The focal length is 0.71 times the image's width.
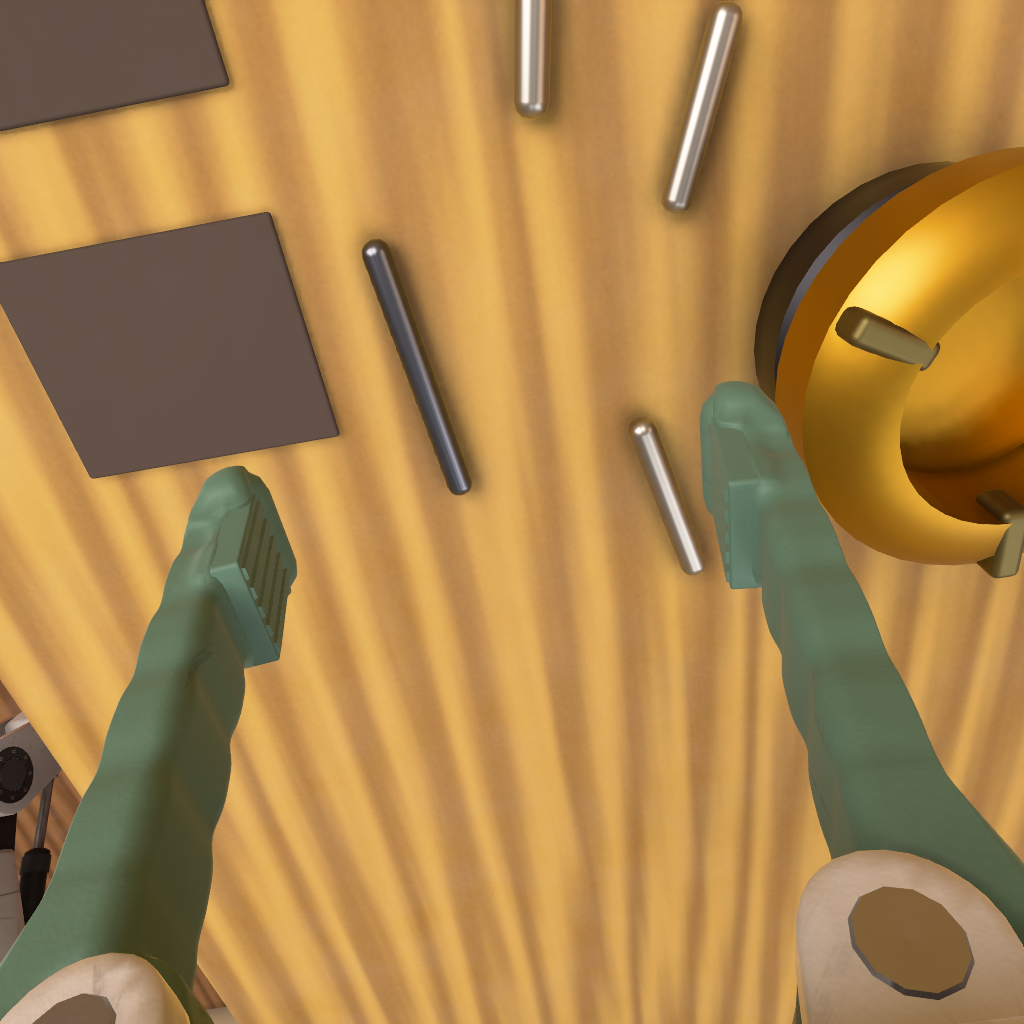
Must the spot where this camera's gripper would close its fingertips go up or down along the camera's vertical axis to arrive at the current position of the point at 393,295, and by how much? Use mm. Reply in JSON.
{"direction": "up", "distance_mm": 75}

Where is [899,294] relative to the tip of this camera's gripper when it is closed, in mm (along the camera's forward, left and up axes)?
(34, -116, 56)

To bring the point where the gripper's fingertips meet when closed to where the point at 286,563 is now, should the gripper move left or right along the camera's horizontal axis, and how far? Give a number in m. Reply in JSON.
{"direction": "left", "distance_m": 0.049}

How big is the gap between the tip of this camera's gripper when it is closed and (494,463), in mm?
146

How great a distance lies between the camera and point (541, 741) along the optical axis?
1.339ft

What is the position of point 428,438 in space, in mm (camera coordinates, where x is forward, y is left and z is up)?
(315, 36, 31)

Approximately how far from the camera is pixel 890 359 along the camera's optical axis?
8.50 inches

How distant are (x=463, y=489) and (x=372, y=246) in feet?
0.341

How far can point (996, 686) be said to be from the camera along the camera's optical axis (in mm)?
400

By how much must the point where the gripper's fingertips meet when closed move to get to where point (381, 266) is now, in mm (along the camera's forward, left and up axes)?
(92, 42, 84)

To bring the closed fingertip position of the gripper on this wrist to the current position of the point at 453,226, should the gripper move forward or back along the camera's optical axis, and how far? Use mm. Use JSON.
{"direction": "forward", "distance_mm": 96}

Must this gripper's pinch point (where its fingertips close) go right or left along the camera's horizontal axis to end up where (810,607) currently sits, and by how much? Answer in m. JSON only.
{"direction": "right", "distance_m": 0.048}

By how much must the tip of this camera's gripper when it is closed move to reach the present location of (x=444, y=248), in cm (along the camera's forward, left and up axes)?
(10.0, 2.0, 9.3)

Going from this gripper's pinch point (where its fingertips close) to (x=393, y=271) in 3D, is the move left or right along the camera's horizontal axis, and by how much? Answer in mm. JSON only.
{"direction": "left", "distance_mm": 38}

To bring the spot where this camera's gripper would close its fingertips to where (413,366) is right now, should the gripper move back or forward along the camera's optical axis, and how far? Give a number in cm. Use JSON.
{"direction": "forward", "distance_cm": 11.1}

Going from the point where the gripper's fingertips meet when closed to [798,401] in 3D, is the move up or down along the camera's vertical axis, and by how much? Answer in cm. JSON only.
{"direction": "up", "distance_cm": 3.0}

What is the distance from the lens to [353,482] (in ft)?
1.063

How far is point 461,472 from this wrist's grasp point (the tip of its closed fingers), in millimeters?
137
